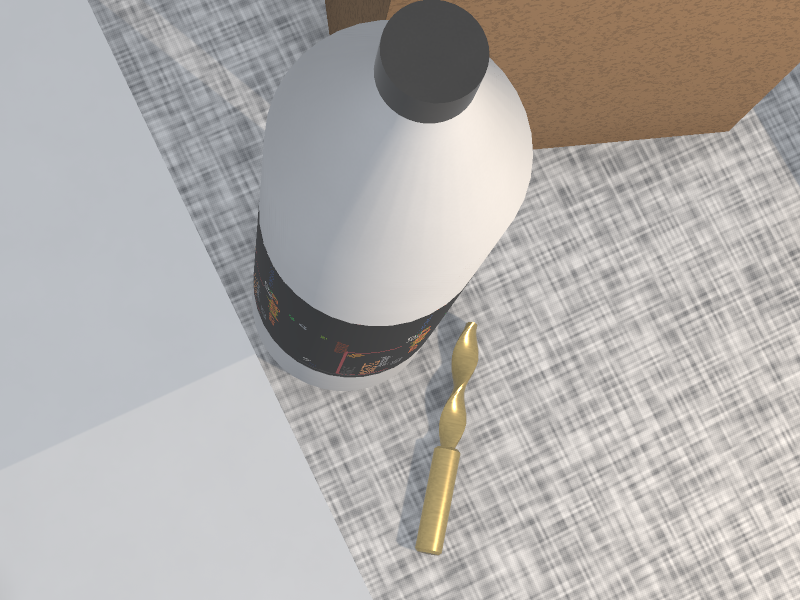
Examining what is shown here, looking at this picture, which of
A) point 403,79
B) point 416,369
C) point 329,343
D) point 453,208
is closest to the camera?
point 403,79

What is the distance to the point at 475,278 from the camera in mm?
688

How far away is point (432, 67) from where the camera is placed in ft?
1.230

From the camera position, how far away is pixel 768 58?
0.621m

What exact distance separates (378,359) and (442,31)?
23.5 centimetres

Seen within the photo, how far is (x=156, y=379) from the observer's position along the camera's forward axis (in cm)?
141.4

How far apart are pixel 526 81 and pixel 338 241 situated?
0.203 metres

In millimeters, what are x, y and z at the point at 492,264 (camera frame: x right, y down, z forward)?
(46, -18, 691)

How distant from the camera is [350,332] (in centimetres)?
53.2

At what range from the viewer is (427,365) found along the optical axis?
0.675 meters

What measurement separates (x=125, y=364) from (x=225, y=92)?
76.4 centimetres

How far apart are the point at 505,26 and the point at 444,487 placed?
0.223 meters

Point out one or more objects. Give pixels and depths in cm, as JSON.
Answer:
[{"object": "bottle", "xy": [382, 191], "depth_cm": 41.5}]

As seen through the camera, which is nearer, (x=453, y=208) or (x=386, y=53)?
(x=386, y=53)

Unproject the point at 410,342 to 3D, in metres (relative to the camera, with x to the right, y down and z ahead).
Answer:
(0.004, 0.018, 0.573)

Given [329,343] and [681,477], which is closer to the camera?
[329,343]

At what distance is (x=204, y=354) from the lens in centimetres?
142.5

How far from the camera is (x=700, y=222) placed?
2.325ft
